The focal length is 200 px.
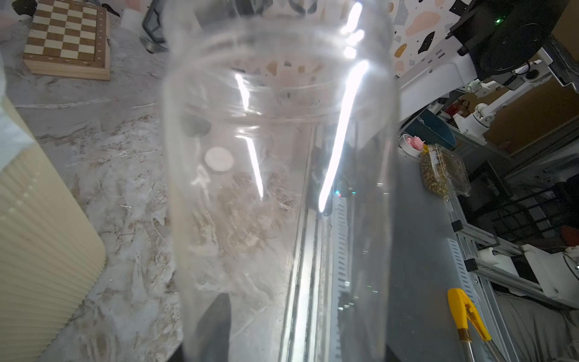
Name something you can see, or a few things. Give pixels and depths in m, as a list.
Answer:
- chessboard [68, 34]: 0.454 m

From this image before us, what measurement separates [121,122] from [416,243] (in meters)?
0.76

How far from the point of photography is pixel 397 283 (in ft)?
1.51

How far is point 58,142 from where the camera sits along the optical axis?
1.184 ft

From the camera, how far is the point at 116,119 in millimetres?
424

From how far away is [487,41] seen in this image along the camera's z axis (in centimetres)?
27.5

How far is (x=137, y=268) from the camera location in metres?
0.31

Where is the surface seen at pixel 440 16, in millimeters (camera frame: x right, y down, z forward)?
(395, -413, 521)

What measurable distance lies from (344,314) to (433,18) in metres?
0.70

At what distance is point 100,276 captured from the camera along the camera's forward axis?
28.9cm

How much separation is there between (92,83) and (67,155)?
0.19 meters

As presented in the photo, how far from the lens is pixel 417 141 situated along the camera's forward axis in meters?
0.74

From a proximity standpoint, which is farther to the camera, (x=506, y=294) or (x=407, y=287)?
(x=506, y=294)

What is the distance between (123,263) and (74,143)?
23.9 cm

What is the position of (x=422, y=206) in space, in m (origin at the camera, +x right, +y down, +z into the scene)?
(0.430, 0.054, 0.640)

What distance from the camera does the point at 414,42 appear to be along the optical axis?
567 mm

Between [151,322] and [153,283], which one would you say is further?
[153,283]
